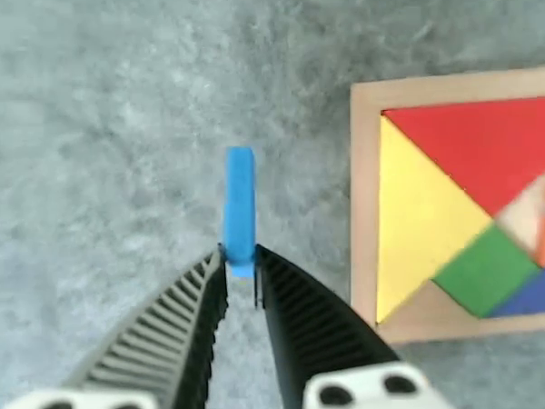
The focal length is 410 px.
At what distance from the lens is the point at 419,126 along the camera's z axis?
0.16 meters

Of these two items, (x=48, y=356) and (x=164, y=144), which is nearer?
(x=164, y=144)

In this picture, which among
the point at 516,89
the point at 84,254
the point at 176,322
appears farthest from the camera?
the point at 84,254

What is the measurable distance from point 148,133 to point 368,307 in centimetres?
12.6

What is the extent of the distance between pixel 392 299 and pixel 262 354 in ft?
0.24

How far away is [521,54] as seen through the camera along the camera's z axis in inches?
5.89

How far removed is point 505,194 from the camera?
167 millimetres

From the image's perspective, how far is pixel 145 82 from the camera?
160 millimetres

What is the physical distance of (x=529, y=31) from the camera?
0.15 m

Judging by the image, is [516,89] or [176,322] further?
[516,89]

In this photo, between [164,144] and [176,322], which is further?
[164,144]

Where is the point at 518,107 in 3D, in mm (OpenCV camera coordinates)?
(91, -36, 153)

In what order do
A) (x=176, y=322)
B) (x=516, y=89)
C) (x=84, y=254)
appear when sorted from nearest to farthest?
(x=176, y=322), (x=516, y=89), (x=84, y=254)

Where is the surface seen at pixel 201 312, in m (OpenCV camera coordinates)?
(-0.017, 0.026, 0.097)

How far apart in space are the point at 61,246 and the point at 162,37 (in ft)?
0.35

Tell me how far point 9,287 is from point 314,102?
17.0 centimetres

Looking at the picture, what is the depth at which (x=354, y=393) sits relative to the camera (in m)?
0.07

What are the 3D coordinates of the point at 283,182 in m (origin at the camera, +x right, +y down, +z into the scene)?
(0.005, -0.010, 0.175)

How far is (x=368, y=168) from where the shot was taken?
0.17 metres

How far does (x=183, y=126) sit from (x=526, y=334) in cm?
19.3

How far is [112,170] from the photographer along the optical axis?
0.17m

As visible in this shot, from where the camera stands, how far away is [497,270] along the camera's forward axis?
0.18 metres

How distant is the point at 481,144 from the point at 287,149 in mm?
75
